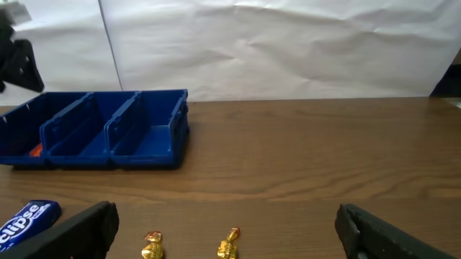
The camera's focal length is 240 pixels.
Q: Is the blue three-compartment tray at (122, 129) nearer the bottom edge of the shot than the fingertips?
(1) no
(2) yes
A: 1
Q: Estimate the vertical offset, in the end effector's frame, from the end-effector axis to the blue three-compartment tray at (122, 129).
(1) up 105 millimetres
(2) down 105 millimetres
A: 2
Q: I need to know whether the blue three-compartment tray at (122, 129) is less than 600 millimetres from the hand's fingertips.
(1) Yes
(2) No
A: 1
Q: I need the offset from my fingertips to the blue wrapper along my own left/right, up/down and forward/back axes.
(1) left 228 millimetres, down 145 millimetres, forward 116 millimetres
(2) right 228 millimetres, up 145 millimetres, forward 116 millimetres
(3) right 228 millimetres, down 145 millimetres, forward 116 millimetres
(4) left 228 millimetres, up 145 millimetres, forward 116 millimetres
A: 1
